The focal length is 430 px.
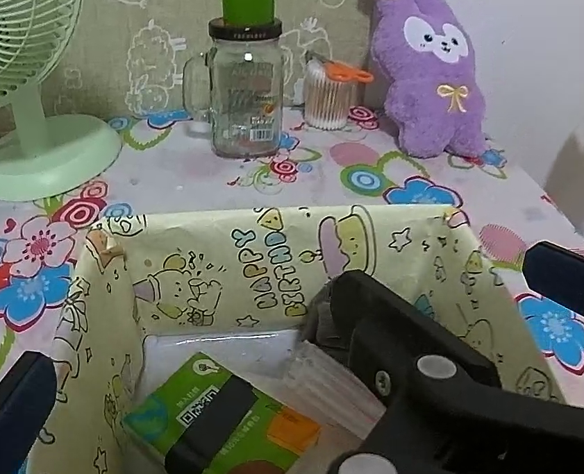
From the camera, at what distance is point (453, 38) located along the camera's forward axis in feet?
1.51

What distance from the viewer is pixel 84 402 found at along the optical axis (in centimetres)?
14.2

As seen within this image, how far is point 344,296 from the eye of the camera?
4.25 inches

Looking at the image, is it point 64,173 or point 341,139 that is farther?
point 341,139

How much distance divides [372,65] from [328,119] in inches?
4.31

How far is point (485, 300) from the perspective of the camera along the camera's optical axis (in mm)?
191

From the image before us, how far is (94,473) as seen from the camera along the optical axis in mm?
133

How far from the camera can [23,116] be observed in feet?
1.23

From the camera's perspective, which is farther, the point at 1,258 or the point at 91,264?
the point at 1,258

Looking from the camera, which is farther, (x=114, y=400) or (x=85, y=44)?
(x=85, y=44)

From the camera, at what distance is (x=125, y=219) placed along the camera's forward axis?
196 millimetres

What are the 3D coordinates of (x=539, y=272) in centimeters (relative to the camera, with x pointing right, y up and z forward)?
(9.4, -1.3, 14.1)

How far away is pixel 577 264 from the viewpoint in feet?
0.41

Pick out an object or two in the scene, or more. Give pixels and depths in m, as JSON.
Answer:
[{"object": "green tissue pack", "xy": [224, 435], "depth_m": 0.163}]

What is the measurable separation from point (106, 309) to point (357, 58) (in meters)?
0.49

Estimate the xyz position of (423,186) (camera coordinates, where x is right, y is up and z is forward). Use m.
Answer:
(0.138, 0.052, 0.430)

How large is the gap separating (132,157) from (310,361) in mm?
340

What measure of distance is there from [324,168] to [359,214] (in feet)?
0.75
